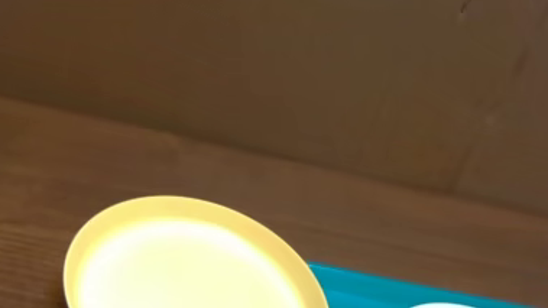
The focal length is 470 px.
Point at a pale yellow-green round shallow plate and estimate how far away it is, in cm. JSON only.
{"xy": [197, 304], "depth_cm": 33.4}
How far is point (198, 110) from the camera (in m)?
0.61
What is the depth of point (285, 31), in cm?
54.6
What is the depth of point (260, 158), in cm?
60.5
